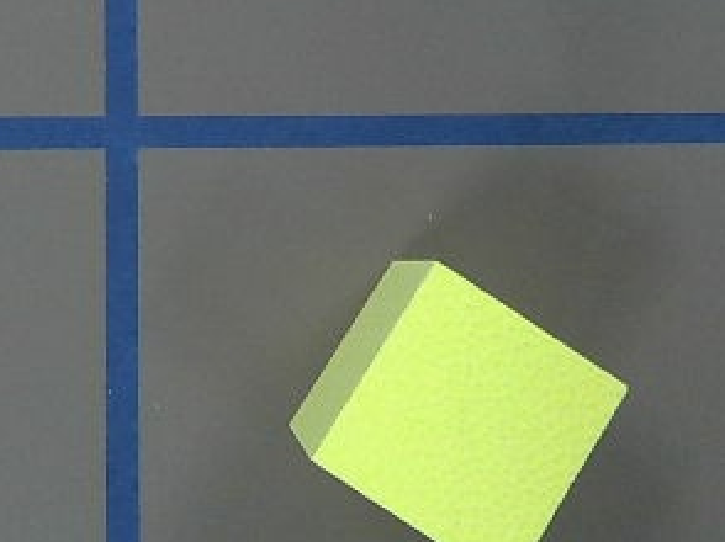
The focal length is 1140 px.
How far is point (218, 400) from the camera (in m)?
0.35
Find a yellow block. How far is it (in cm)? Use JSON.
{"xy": [450, 410], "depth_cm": 29.2}
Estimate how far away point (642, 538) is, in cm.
35.7
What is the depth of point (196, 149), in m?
0.35
